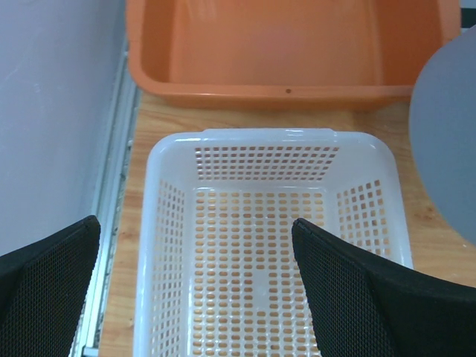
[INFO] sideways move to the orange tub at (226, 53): 4 centimetres right
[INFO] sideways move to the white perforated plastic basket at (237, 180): 5 centimetres right
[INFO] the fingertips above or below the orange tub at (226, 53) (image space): below
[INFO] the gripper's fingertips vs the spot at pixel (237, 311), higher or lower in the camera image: higher
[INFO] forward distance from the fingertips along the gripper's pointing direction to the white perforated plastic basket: 20 centimetres
